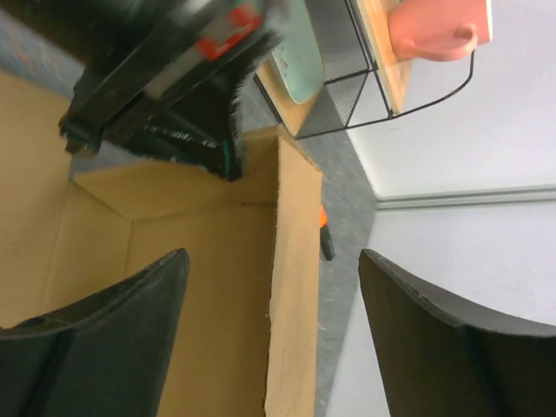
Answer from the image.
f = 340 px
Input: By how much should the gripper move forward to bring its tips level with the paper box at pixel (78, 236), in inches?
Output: 3.0 inches
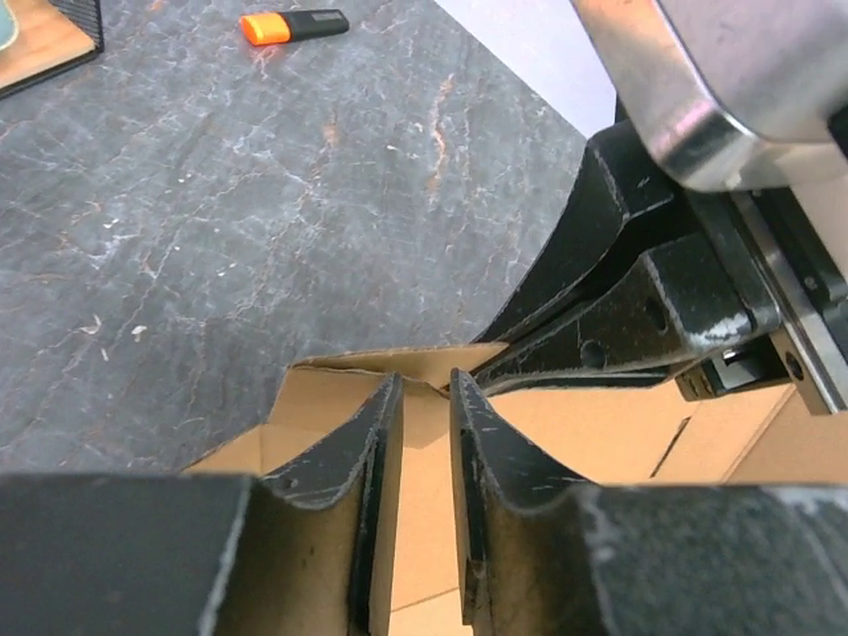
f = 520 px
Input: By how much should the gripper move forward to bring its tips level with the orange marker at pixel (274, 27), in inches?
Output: 15.6 inches
